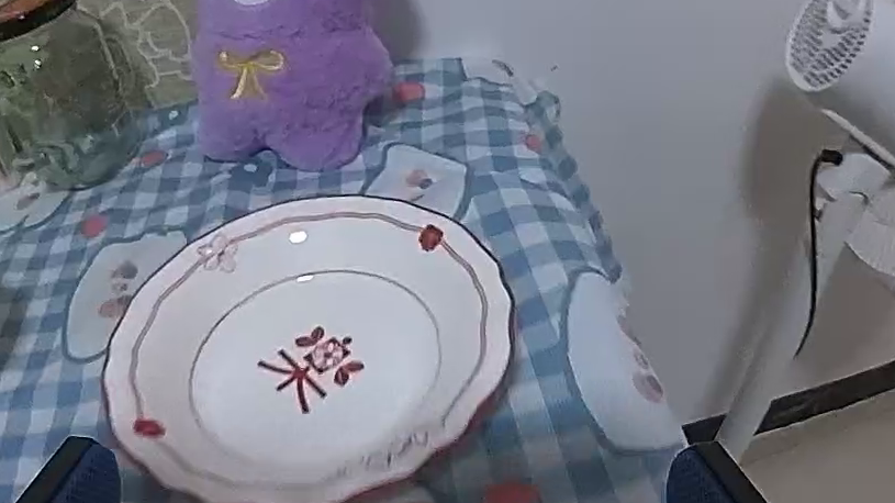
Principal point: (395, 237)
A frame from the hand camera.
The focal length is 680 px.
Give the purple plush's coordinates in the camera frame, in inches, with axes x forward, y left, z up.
(15.2, 2.4, 4.4)
